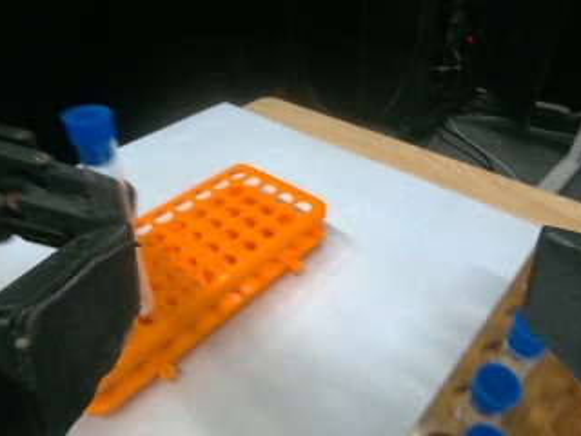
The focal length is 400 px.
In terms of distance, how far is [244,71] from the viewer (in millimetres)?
1581

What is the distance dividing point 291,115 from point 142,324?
0.471 metres

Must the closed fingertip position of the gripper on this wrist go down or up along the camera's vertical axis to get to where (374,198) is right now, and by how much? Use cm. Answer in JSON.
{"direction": "up", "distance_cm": 2.8}

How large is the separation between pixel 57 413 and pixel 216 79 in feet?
4.896

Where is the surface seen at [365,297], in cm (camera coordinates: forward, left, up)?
(33.6, -6.4, -6.7)

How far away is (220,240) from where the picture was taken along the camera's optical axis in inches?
12.99

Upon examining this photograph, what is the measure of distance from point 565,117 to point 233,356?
83.60 inches

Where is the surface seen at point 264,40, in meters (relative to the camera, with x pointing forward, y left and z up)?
(1.645, 0.110, 0.741)

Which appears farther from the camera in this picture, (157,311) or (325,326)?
(325,326)

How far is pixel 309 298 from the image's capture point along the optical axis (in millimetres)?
338

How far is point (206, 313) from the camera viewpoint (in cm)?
30.4

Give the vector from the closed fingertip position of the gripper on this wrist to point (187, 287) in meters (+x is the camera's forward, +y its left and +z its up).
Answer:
(0.178, 0.084, -0.045)

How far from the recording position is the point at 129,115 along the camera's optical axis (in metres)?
1.074

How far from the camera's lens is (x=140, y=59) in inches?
42.62

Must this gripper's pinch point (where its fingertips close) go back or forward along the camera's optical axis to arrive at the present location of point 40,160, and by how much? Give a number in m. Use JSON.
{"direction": "forward", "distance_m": 0.069}

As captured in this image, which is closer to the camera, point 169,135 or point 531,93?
point 169,135

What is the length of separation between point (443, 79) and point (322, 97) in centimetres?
55.8

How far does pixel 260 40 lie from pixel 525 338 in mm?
1677

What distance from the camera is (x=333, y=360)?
0.292 m

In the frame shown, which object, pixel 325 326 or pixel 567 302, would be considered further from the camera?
pixel 325 326

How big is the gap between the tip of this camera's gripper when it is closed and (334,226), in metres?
0.299

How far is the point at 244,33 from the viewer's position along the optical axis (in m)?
1.531

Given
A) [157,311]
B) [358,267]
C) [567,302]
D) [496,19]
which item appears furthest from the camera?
[496,19]

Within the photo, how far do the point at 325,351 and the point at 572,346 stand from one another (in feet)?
0.776

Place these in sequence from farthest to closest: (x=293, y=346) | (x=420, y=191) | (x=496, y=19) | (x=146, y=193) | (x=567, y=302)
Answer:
(x=496, y=19) → (x=146, y=193) → (x=420, y=191) → (x=293, y=346) → (x=567, y=302)

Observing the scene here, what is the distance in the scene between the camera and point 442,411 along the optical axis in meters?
0.176

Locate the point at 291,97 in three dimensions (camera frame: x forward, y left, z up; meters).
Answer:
(1.705, -0.004, 0.522)
